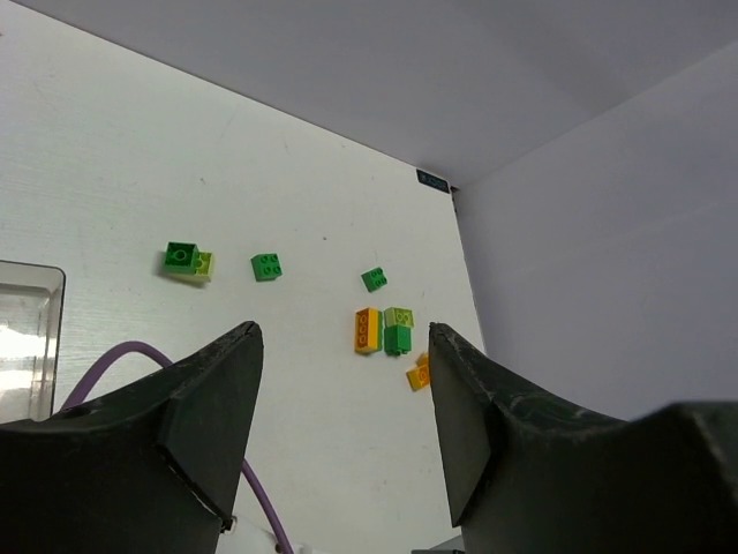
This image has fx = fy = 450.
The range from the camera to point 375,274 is 0.75 metres.
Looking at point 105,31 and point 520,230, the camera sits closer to point 105,31.
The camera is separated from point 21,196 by 0.46 metres.
